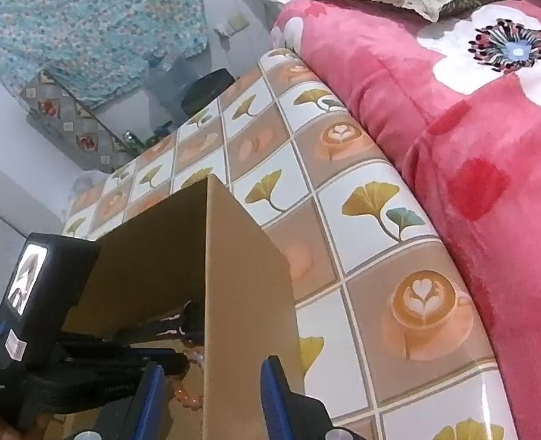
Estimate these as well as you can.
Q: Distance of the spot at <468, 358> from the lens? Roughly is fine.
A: About 18 cm from the camera.
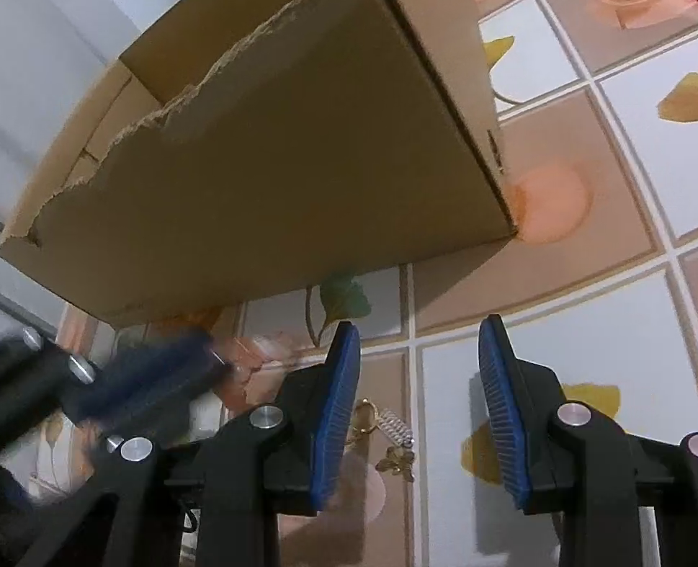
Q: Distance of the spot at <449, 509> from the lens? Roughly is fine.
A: About 13 cm from the camera.
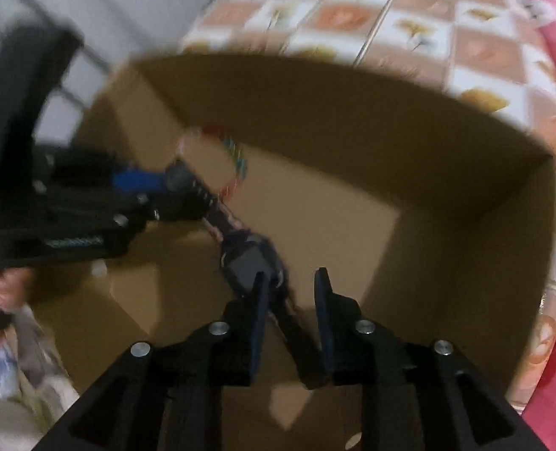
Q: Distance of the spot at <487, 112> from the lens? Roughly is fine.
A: About 7 cm from the camera.
